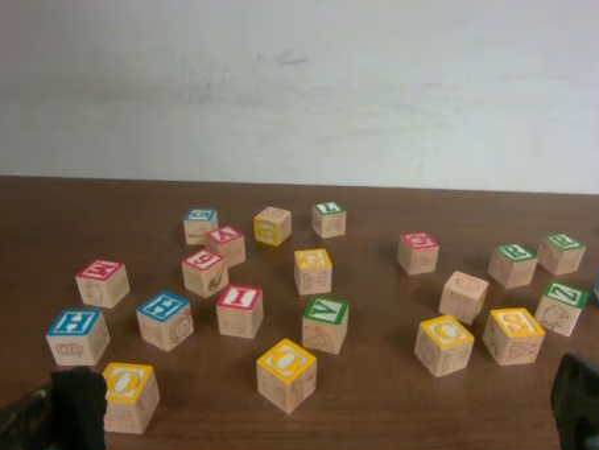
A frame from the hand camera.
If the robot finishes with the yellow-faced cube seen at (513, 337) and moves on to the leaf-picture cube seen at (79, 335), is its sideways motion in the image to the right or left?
left
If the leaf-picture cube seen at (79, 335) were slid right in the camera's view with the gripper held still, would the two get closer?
yes
